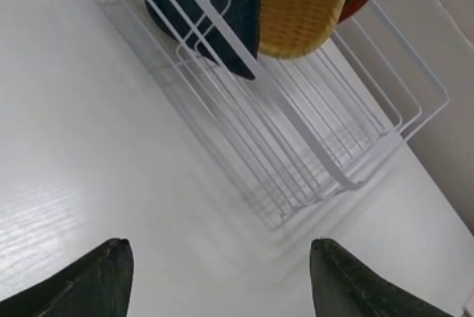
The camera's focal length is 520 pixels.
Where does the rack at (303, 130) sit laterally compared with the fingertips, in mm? Right by 65mm.
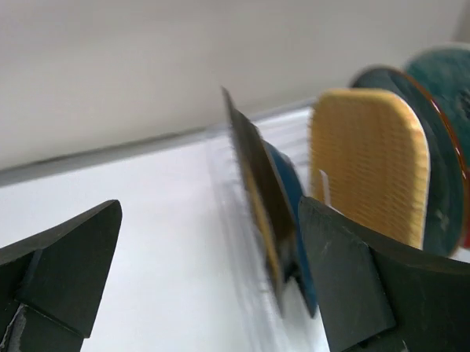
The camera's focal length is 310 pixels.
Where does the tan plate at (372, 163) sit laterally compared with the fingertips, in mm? Right by 158mm.
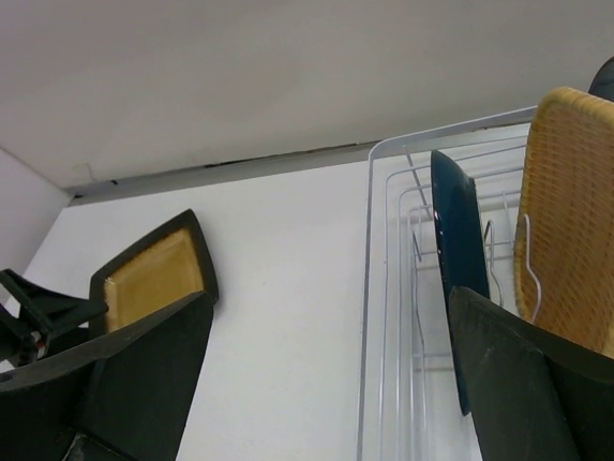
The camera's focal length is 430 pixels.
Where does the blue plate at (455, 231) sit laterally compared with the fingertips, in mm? Right by 83mm.
